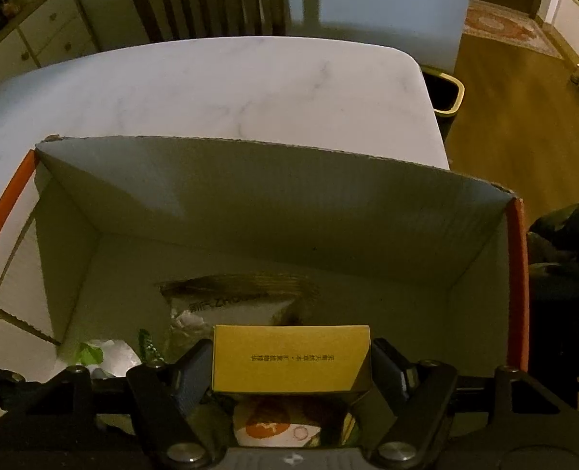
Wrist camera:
Is the small yellow carton @ (291,363) nearer to the point the photo was taken from than pixel (52,171)? Answer yes or no. -> yes
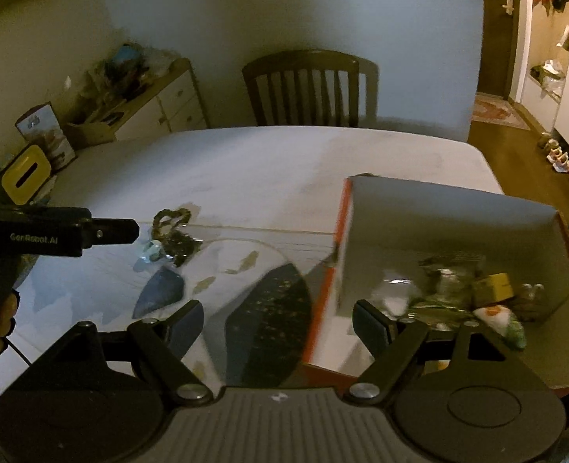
Is pixel (325,120) nearer to the point the photo was taken from than the box @ (450,227)? Answer yes or no. -> no
